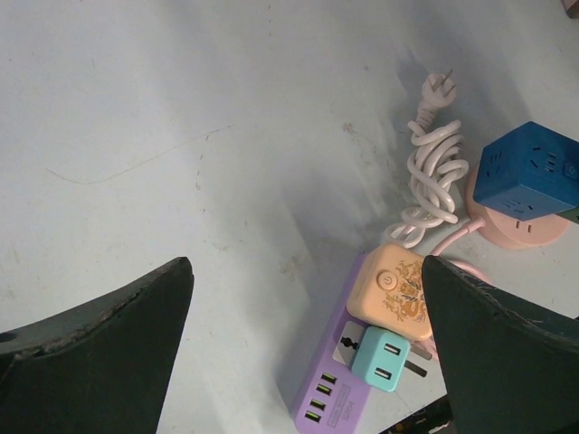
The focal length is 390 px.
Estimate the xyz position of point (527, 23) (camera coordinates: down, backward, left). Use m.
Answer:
(-0.226, -0.434, -0.278)

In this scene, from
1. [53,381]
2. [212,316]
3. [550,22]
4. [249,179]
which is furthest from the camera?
[550,22]

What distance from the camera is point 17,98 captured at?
14.10 inches

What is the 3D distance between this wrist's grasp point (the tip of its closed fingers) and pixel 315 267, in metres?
0.21

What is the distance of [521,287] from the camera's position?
372mm

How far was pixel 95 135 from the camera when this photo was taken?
0.36m

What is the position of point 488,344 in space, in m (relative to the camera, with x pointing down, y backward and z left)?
(0.031, -0.090, -0.048)

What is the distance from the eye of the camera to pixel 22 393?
0.07m

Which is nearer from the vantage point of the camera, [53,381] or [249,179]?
[53,381]

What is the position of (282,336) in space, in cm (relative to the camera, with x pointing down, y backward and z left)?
(10.5, -34.2, 0.6)

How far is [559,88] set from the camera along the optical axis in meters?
0.42

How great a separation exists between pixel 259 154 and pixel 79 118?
0.16 meters

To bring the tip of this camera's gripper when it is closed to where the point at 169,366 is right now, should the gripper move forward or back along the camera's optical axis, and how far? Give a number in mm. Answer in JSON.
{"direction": "back", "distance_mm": 23}

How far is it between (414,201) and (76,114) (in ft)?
1.07

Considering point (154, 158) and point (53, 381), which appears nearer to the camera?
point (53, 381)

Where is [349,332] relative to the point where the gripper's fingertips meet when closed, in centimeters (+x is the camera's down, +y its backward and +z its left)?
(7.7, -16.9, -4.3)

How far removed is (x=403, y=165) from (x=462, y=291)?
296 mm

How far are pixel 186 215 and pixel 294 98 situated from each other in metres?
0.15

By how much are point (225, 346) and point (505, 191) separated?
268 millimetres

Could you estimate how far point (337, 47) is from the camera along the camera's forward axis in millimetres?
402

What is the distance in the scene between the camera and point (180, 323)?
13.9 centimetres

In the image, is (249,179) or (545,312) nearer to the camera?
(545,312)

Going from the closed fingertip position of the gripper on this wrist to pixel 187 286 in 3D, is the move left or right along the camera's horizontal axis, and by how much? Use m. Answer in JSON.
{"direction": "left", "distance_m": 0.044}

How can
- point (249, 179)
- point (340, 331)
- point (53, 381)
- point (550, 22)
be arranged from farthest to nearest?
point (550, 22) > point (249, 179) > point (340, 331) > point (53, 381)

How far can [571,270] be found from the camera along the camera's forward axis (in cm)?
38.2

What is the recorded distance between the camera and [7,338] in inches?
3.14

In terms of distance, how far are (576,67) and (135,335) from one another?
0.54 metres
